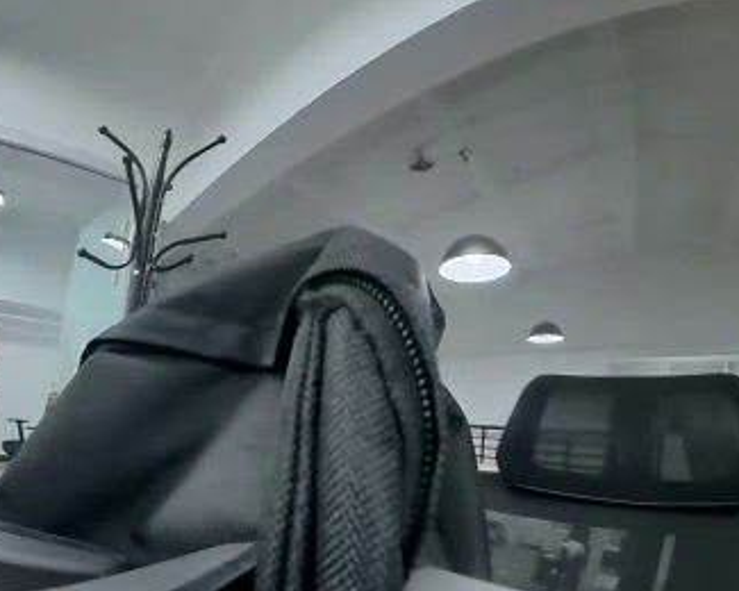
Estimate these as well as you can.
closest between the spot at column 26, row 192 and the spot at column 187, row 462	spot at column 187, row 462
farther target (the spot at column 5, row 212, the spot at column 253, row 89)	spot at column 5, row 212
the spot at column 428, row 198 depth estimate (m)	3.55
the spot at column 55, row 330 vs the spot at column 148, row 523 closest	spot at column 148, row 523
point-to-point distance the spot at column 55, row 330–the spot at column 428, row 198 (m)	4.31
